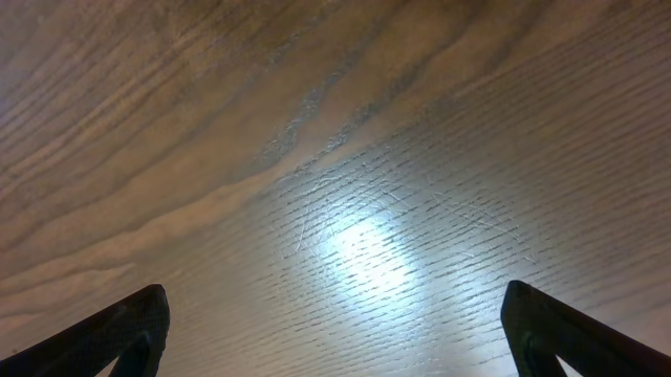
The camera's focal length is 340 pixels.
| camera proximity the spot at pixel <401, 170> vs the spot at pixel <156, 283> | The spot at pixel <401, 170>. |
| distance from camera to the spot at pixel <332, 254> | 199 mm. |
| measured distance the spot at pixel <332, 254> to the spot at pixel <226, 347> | 114 mm. |
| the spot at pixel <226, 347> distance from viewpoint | 241 mm. |
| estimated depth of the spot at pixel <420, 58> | 153 mm. |
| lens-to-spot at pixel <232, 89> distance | 169 mm. |
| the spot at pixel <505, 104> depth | 155 mm. |
